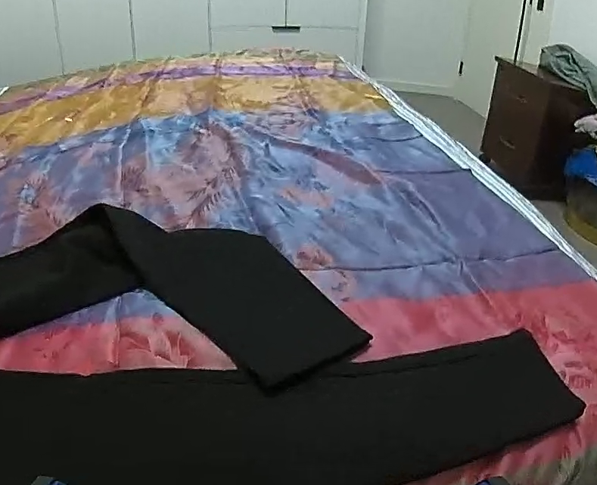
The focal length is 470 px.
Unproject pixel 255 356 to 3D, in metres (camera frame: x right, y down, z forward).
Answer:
(-0.039, 0.103, 0.408)

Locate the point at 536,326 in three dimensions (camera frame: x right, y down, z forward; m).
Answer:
(0.265, 0.081, 0.457)

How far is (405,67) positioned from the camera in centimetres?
280.6

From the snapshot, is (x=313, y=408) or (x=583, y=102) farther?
(x=583, y=102)

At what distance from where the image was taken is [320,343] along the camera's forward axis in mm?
425

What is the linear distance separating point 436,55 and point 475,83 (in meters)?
0.31

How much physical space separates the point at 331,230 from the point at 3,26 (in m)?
2.21

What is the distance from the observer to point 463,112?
2.75 m

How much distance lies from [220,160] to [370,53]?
7.402 feet

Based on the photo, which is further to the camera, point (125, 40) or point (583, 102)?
point (125, 40)

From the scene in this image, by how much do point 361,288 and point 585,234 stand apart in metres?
1.53

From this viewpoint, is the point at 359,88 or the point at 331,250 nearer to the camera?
the point at 331,250

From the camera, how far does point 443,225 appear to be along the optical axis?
0.63 m

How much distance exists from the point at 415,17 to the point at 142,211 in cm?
258.5

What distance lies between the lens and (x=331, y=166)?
76.9 centimetres

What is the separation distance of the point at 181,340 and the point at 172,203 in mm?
283

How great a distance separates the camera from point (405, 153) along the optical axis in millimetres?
844

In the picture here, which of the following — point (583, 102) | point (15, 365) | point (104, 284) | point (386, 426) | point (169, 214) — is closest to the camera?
point (386, 426)

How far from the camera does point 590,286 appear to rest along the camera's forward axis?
1.707 ft

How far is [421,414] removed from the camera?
347mm

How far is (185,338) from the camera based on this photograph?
44.5cm

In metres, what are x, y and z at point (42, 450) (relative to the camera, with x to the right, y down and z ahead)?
(-0.212, 0.163, 0.309)

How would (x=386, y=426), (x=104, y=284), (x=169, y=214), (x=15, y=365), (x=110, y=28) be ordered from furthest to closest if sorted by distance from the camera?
(x=110, y=28)
(x=169, y=214)
(x=104, y=284)
(x=15, y=365)
(x=386, y=426)
